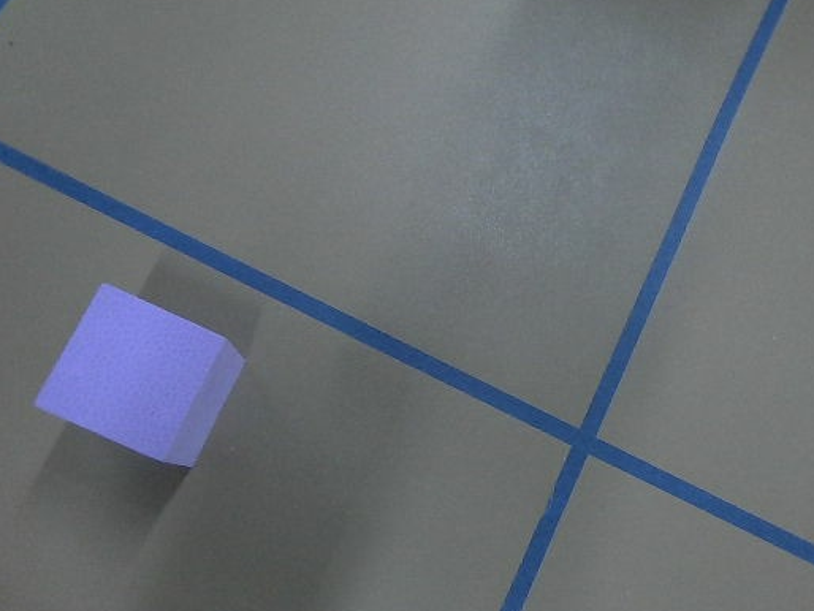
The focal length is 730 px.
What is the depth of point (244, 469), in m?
0.376
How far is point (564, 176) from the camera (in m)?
0.425
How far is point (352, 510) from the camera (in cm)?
37.8
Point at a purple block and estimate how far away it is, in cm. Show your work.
Position in the image: (143, 375)
Opposite edges: (68, 343), (218, 411)
Apparent size = √((218 - 68)² + (411 - 343)²) = 165 px
Real size ≈ 7.5 cm
Depth = focal length · real size / apparent size = 730 · 7.5 / 165 = 33.2 cm
